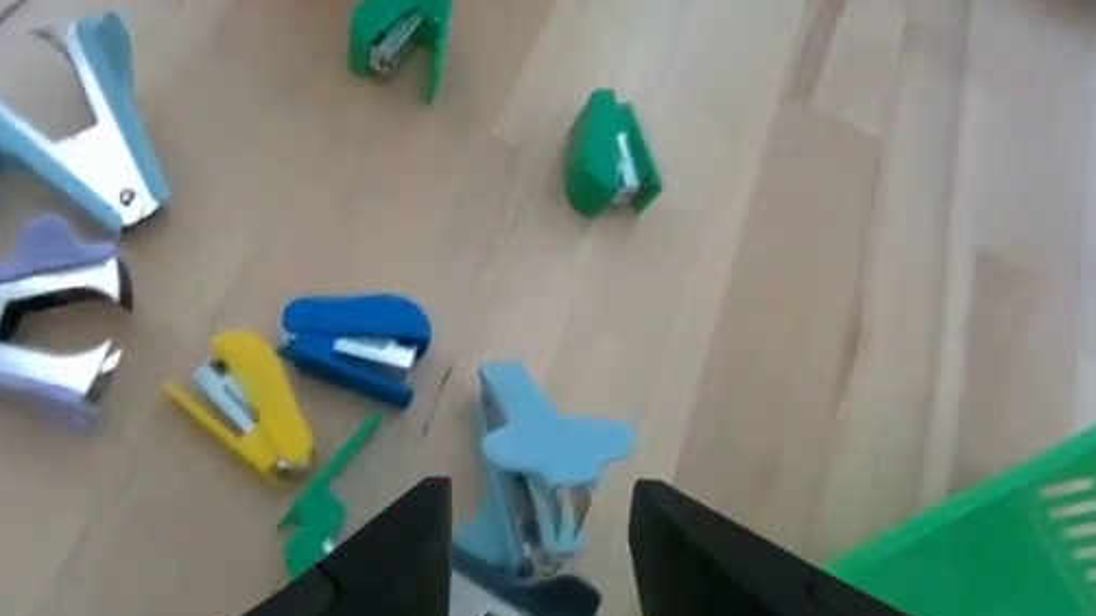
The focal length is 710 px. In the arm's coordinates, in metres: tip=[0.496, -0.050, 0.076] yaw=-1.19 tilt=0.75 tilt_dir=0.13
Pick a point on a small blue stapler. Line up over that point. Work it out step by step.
Small blue stapler: at (356, 339)
Going straight down, the gripper lands at: (461, 568)
Offset right in the image ≈ -0.030 m
Offset up in the image ≈ 0.058 m
Image right, in the arm's axes = (cos(yaw), sin(yaw)) = (cos(-1.19), sin(-1.19)) = (0.372, -0.928)
Image up, in the arm's axes = (-sin(yaw), cos(yaw)) = (0.928, 0.372)
Move = offset right · image right + offset up · image up = -0.030 · (0.372, -0.928) + 0.058 · (0.928, 0.372) = (0.043, 0.049) m
Goal = tip + move = (0.496, -0.050) + (0.043, 0.049) = (0.539, -0.001) m
Length of the move = √(0.043² + 0.049²) = 0.065 m
Lined up already (within 0.02 m)? 0.065 ≥ 0.02, so no
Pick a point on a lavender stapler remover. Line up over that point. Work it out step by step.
Lavender stapler remover: at (7, 313)
Going straight down, the gripper lands at: (461, 568)
Offset right in the image ≈ -0.113 m
Offset up in the image ≈ 0.057 m
Image right, in the arm's axes = (cos(yaw), sin(yaw)) = (cos(-1.19), sin(-1.19)) = (0.372, -0.928)
Image up, in the arm's axes = (-sin(yaw), cos(yaw)) = (0.928, 0.372)
Move = offset right · image right + offset up · image up = -0.113 · (0.372, -0.928) + 0.057 · (0.928, 0.372) = (0.011, 0.126) m
Goal = tip + move = (0.496, -0.050) + (0.011, 0.126) = (0.507, 0.076) m
Length of the move = √(0.011² + 0.126²) = 0.126 m
Lined up already (within 0.02 m)? 0.126 ≥ 0.02, so no
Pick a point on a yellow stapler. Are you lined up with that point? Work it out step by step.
Yellow stapler: at (241, 409)
Going straight down, the gripper lands at: (461, 568)
Offset right in the image ≈ -0.056 m
Offset up in the image ≈ 0.036 m
Image right, in the arm's axes = (cos(yaw), sin(yaw)) = (cos(-1.19), sin(-1.19)) = (0.372, -0.928)
Image up, in the arm's axes = (-sin(yaw), cos(yaw)) = (0.928, 0.372)
Move = offset right · image right + offset up · image up = -0.056 · (0.372, -0.928) + 0.036 · (0.928, 0.372) = (0.013, 0.065) m
Goal = tip + move = (0.496, -0.050) + (0.013, 0.065) = (0.509, 0.015) m
Length of the move = √(0.013² + 0.065²) = 0.066 m
Lined up (within 0.02 m)? 0.066 ≥ 0.02, so no
